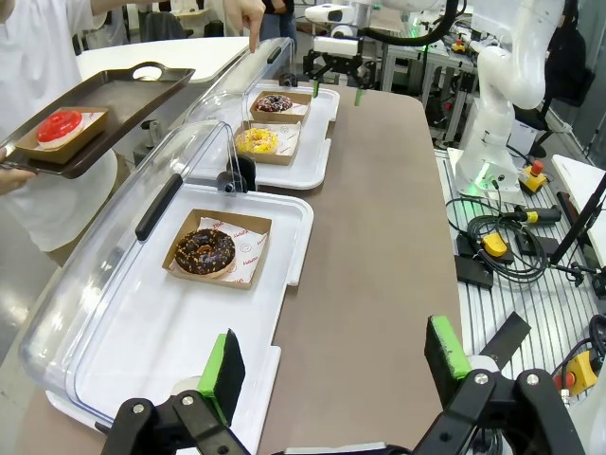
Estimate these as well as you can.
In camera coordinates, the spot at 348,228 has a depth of fifty-nine centimetres.
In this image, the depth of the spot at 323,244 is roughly fifty-seven centimetres.
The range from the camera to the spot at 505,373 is fifty-three centimetres.
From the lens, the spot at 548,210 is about eighty-one centimetres away.
